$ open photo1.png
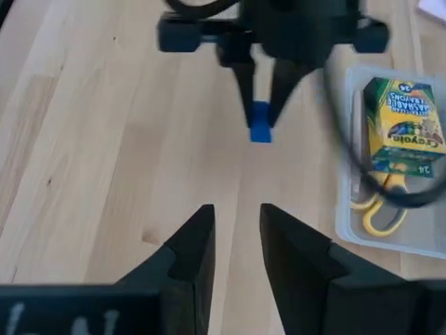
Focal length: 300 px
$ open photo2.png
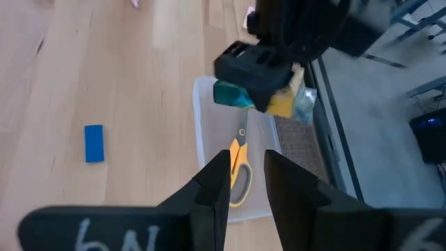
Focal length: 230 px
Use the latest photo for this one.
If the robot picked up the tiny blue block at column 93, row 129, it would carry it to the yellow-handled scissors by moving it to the right in the frame.
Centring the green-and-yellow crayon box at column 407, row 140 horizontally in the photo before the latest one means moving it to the left.
